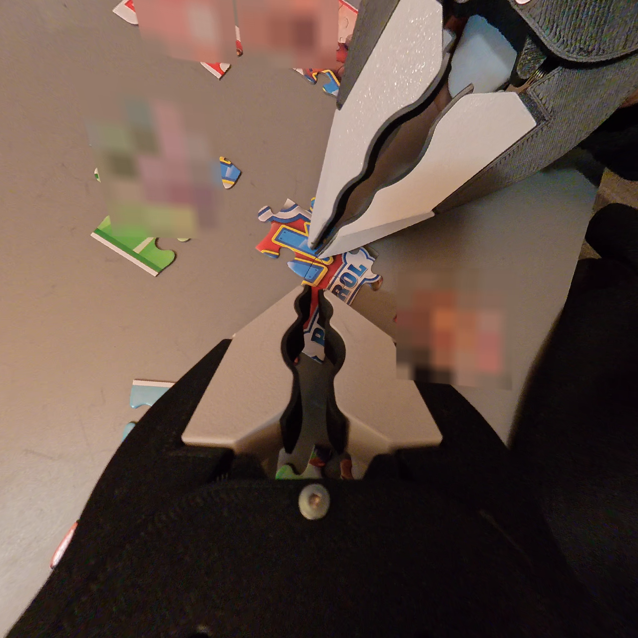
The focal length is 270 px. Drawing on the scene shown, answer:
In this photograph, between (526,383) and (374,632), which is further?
(526,383)

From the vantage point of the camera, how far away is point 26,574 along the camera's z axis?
0.356 ft

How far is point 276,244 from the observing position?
0.508ft

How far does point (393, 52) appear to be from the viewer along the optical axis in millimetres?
95

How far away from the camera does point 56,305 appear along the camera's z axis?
0.413ft

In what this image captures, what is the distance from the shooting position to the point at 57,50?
0.472 ft

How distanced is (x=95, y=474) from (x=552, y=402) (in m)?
0.249

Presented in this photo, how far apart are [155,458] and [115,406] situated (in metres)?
0.087

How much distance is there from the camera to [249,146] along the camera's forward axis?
0.161m

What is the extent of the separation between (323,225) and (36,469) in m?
0.169

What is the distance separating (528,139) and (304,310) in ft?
0.338

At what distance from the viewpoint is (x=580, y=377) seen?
0.538 feet

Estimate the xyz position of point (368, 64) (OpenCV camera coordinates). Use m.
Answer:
(0.018, -0.095, 0.100)

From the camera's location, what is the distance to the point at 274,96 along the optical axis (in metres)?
0.170

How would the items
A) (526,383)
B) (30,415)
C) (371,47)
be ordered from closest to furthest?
(371,47) < (30,415) < (526,383)

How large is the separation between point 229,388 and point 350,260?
4.45 inches

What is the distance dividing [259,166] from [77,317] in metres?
0.125

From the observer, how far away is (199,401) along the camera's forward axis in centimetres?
7.4

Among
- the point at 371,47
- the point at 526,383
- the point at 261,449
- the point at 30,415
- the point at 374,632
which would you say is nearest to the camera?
the point at 374,632

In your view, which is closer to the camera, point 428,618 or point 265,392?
point 428,618

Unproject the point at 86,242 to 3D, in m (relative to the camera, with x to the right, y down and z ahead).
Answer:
(-0.116, -0.038, 0.133)

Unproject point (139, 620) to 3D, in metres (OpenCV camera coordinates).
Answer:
(-0.025, 0.042, 0.038)

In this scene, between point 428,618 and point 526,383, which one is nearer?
point 428,618
